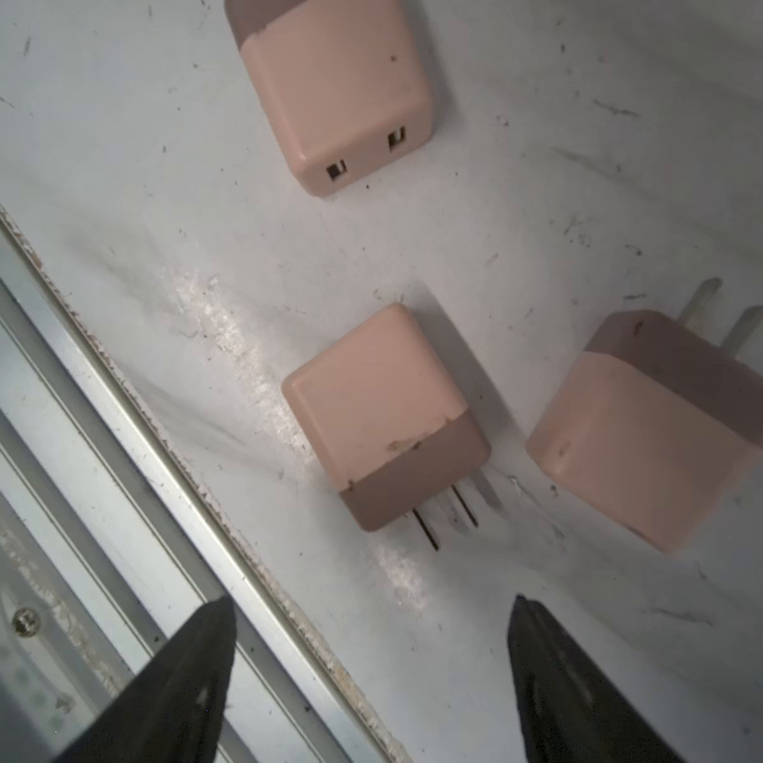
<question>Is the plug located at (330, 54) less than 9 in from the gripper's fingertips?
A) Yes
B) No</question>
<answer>A) Yes</answer>
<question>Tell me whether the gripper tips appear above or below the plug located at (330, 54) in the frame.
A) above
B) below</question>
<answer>B) below</answer>
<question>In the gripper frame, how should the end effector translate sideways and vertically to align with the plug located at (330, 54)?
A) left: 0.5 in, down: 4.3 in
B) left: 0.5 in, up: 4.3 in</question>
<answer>B) left: 0.5 in, up: 4.3 in</answer>
